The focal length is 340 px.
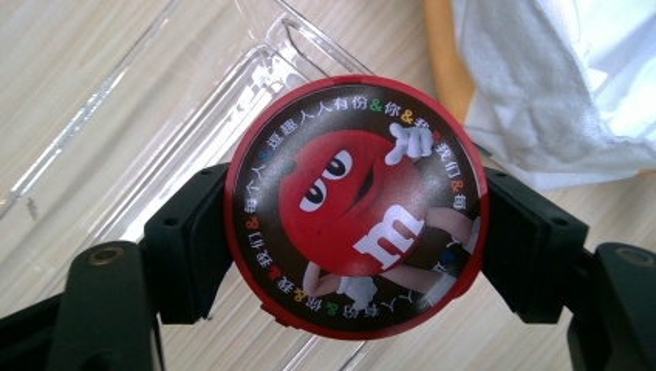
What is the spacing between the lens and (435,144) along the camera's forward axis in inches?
3.13

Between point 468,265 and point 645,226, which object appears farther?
point 645,226

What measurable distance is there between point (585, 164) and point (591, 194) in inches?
3.48

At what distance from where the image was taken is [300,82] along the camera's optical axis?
0.710ft

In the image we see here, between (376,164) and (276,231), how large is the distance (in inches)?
1.14

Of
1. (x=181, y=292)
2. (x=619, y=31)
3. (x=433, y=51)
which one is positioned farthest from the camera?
(x=619, y=31)

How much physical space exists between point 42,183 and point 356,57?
8.80 inches

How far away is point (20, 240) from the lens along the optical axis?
0.221 m

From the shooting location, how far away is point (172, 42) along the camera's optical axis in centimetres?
22.1

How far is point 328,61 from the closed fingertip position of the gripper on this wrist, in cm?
13.3

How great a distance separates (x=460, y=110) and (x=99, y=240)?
23.5 centimetres

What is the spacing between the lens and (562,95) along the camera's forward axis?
123 mm

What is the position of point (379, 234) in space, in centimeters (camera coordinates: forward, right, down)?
(8.1, 1.2, 1.2)

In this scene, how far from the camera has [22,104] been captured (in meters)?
0.224

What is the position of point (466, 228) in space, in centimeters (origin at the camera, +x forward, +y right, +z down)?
(8.1, 3.3, 1.0)

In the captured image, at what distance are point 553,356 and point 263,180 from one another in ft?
0.733

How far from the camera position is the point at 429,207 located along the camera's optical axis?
81 mm

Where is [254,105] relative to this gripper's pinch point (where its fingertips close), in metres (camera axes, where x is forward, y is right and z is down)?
(0.106, -0.057, -0.054)

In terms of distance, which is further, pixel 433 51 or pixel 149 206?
pixel 149 206

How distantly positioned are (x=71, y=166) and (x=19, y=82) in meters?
0.068

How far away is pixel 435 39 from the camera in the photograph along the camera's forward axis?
0.187m

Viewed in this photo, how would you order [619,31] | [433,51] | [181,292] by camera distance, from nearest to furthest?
1. [181,292]
2. [433,51]
3. [619,31]

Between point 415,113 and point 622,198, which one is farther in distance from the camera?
point 622,198

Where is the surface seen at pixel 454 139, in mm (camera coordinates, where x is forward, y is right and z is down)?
(80, 30, -11)

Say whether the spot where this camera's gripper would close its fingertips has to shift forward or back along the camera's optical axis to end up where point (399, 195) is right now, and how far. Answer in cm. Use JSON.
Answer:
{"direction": "back", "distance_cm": 3.1}

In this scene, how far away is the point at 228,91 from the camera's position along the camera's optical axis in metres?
0.219

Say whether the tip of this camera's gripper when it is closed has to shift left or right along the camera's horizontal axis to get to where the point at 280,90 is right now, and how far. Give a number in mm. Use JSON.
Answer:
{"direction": "left", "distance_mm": 40}
